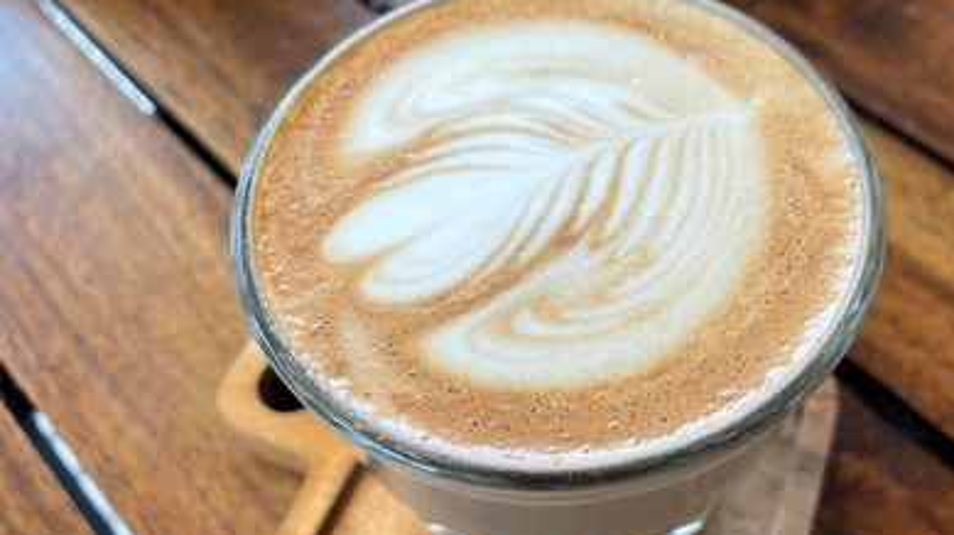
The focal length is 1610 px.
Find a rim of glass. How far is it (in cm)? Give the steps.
Pixel: (643, 462)
Edge pixels: (241, 300), (884, 246)
Apparent span = √((884 - 241)² + (300 - 246)²) = 645 px
Physical span ≈ 8.7 cm
Depth = focal length × physical span / apparent span = 1610 × 8.7 / 645 = 21.7 cm
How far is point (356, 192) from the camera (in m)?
0.24
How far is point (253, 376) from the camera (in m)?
0.28
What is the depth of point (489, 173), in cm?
23.6
